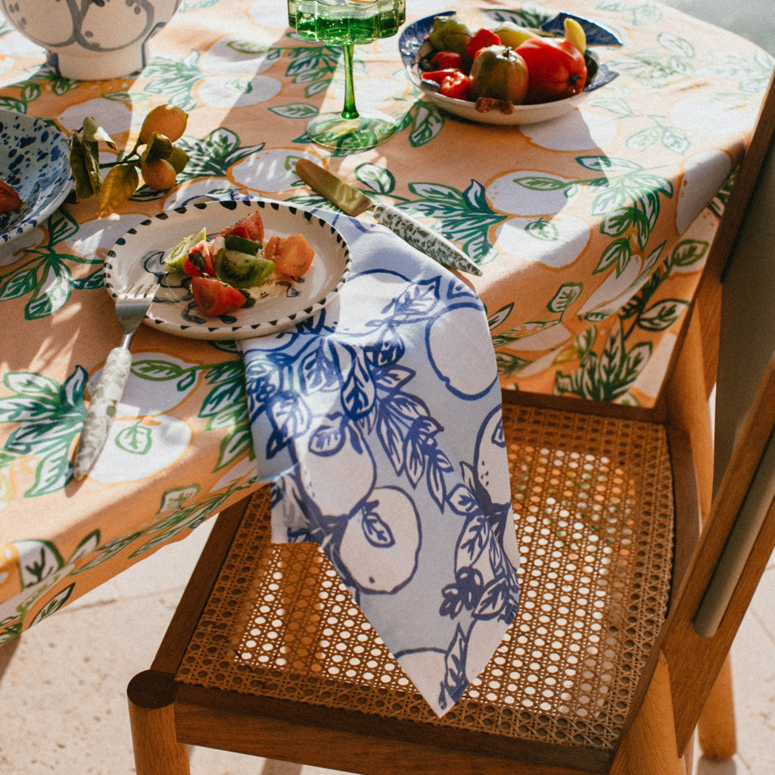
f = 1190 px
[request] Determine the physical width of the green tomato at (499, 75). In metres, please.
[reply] 0.07
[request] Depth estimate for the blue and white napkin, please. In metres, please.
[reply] 0.99
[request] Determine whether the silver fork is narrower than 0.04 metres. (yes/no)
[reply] Yes
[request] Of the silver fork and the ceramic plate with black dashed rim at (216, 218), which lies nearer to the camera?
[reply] silver fork
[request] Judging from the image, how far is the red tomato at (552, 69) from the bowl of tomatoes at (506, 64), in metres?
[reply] 0.06
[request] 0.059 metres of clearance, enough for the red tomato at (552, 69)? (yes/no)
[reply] No
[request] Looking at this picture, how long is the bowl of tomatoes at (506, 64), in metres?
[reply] 0.24
